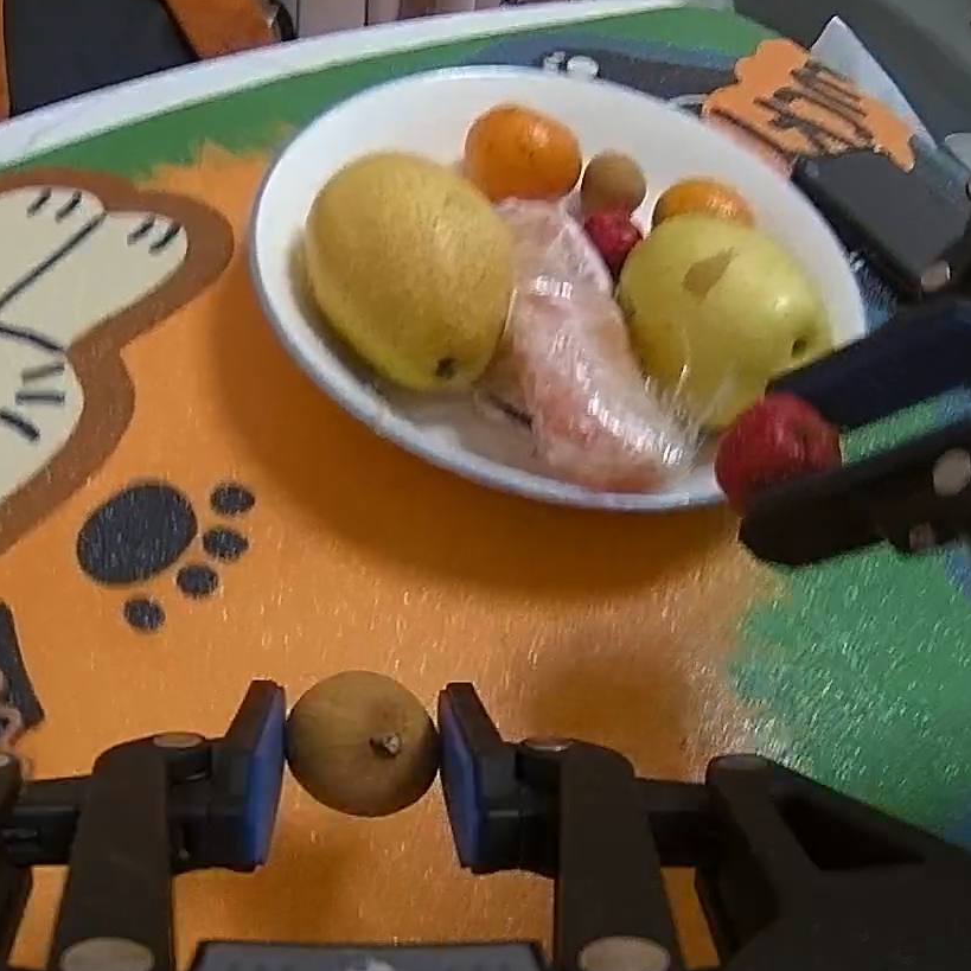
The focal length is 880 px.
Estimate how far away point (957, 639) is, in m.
0.241
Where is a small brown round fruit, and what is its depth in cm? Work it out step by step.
Location: (359, 739)
Edge pixels: (362, 671), (362, 816)
Apparent size = 816 - 671 = 145 px
Physical size ≈ 2.6 cm
Depth = focal length × physical size / apparent size = 880 × 2.6 / 145 = 15.8 cm
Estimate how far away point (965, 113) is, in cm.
124.4
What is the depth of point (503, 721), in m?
0.226
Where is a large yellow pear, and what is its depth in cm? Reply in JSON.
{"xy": [406, 251], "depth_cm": 23.4}
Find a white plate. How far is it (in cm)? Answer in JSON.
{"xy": [425, 113], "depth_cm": 31.7}
